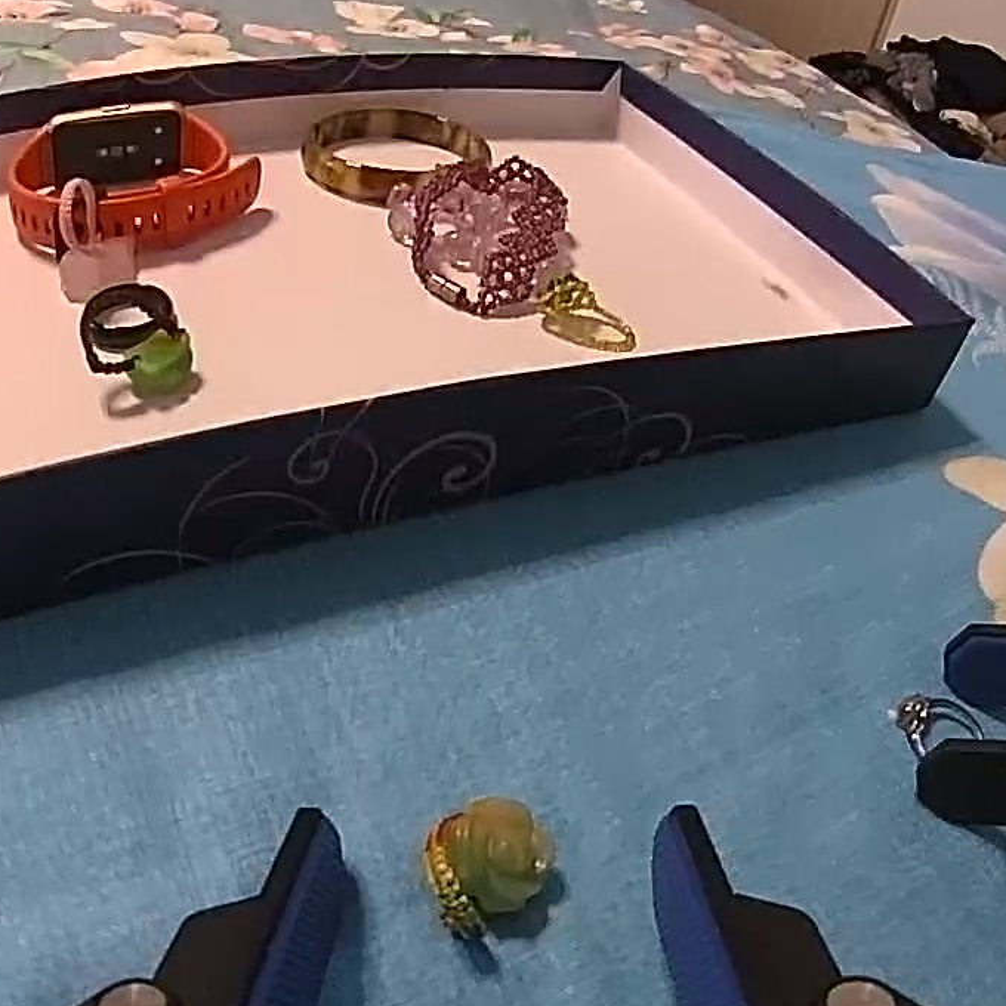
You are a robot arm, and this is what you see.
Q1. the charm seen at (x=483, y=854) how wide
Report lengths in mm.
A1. about 18 mm

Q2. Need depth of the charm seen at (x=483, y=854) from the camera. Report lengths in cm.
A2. about 12.4 cm

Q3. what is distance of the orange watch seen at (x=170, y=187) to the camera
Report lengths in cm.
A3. about 20.8 cm

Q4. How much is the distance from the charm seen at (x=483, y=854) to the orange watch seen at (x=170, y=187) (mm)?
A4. about 185 mm

